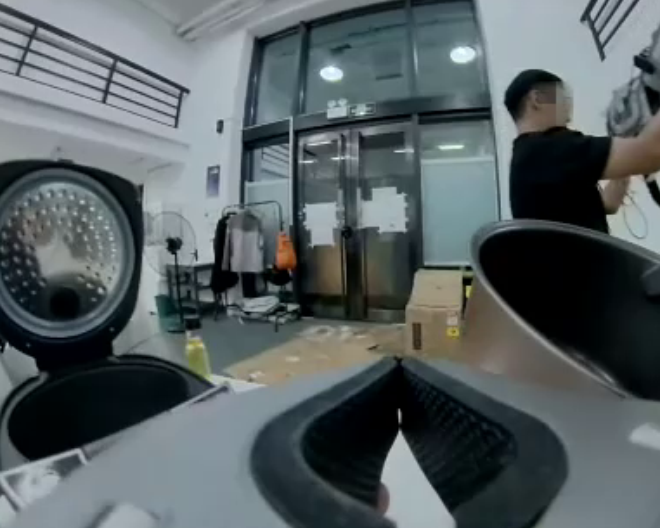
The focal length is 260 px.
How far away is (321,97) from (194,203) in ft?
8.12

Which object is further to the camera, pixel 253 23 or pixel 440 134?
pixel 253 23

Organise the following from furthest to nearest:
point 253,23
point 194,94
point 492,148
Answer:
point 194,94 > point 253,23 > point 492,148

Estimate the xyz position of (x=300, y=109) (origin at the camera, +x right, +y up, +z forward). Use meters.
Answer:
(-0.496, 2.154, 3.385)

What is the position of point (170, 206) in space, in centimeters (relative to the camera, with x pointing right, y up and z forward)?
(-268.1, 87.6, 415.5)

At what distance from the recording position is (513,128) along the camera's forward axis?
2025mm

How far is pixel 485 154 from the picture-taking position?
2416 millimetres

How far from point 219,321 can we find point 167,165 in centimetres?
282.1

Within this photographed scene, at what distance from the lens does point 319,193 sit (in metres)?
3.34

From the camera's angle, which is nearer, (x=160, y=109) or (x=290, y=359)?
(x=290, y=359)

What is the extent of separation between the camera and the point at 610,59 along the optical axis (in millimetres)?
1067

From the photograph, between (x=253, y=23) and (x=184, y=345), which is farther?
(x=253, y=23)

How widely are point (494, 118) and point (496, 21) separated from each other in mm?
1278

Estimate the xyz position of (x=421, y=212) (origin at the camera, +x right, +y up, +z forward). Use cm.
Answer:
(103.0, 58.8, 279.4)

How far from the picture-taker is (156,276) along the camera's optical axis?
381.1 cm

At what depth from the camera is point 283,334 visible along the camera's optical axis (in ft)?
9.89

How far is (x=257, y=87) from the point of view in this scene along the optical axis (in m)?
3.77

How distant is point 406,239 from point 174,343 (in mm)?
2867

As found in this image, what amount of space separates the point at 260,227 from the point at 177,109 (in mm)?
2728

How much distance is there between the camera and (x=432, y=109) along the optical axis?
2.52m

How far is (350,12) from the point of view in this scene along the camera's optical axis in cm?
287.6

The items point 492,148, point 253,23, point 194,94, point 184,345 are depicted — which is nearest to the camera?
point 492,148

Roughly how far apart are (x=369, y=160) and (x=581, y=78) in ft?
8.73
